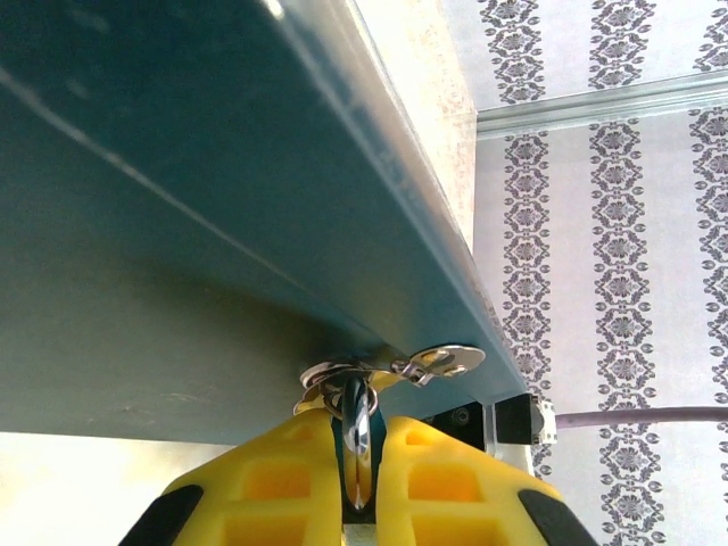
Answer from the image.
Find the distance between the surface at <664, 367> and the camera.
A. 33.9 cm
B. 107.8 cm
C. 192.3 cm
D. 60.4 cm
D. 60.4 cm
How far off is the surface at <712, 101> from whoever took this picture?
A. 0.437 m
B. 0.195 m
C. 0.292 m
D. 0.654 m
D. 0.654 m
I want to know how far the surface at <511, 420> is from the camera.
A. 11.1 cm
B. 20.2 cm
B. 20.2 cm
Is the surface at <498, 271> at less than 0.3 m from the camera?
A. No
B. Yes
A. No
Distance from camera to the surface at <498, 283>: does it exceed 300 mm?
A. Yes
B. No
A. Yes
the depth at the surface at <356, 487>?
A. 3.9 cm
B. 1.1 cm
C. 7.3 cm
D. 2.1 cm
C. 7.3 cm
